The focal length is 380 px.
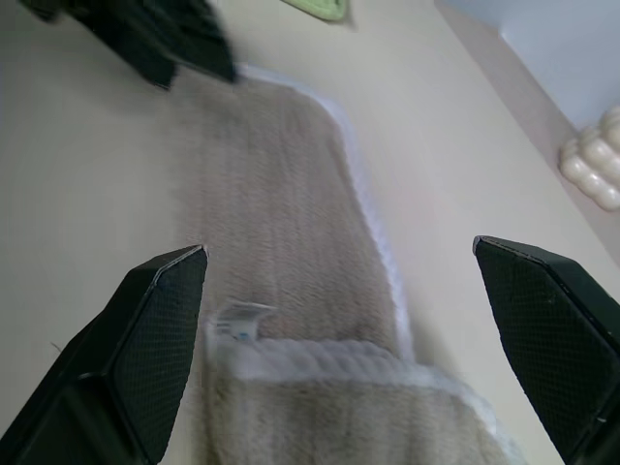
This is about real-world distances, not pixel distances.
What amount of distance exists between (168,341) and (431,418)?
0.13 m

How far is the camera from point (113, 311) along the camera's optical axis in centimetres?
6.4

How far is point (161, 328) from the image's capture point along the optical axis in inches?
2.84

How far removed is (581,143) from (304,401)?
0.48 metres

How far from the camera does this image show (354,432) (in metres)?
0.14

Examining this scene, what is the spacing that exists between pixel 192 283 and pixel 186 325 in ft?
0.03

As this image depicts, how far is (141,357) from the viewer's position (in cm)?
6.4

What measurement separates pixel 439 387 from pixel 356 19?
403 mm

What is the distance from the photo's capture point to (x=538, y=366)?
0.07m

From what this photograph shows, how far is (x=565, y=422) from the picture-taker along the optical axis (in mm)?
67

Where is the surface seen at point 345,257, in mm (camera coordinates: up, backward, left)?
(-13, -200, -21)

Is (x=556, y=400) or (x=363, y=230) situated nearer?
(x=556, y=400)

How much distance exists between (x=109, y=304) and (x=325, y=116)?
9.00 inches

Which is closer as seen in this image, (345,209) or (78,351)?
(78,351)

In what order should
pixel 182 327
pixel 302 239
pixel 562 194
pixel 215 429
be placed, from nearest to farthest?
1. pixel 182 327
2. pixel 215 429
3. pixel 302 239
4. pixel 562 194

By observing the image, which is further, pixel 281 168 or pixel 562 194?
pixel 562 194

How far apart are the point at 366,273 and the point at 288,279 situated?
4.6cm

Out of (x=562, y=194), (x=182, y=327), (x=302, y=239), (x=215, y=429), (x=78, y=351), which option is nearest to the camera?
(x=78, y=351)

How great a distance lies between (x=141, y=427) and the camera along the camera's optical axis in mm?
63

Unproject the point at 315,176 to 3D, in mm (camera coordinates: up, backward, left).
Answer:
(33, -227, -6)

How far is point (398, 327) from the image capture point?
18.6cm

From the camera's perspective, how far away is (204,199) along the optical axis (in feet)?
0.60

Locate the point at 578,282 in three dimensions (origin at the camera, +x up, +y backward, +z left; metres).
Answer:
(-0.009, -0.069, -0.050)
